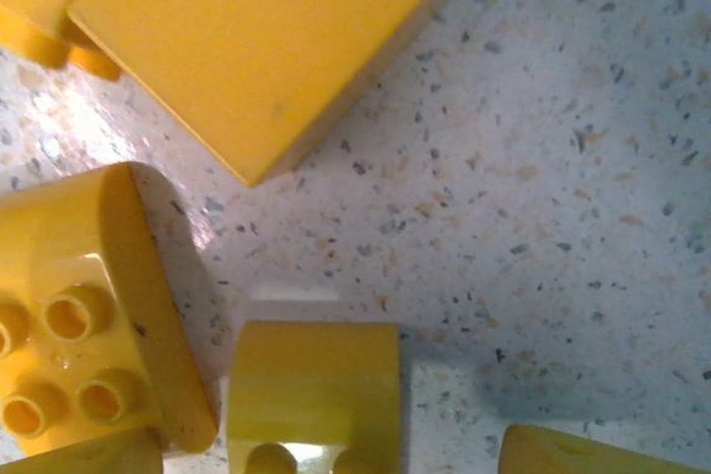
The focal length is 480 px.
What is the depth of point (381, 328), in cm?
9.6
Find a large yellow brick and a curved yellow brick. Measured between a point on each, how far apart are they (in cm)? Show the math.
Large yellow brick: at (244, 47), depth: about 5.8 cm
Curved yellow brick: at (312, 434), depth: about 8.7 cm
Gap in the image plane: about 5.7 cm
Depth gap = 8.7 - 5.8 = 2.9 cm
Distance = sqrt(gap in the image plane^2 + depth gap^2) = sqrt(5.7^2 + 2.9^2) = 6.4 cm
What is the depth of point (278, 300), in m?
0.100
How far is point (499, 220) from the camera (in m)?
0.091
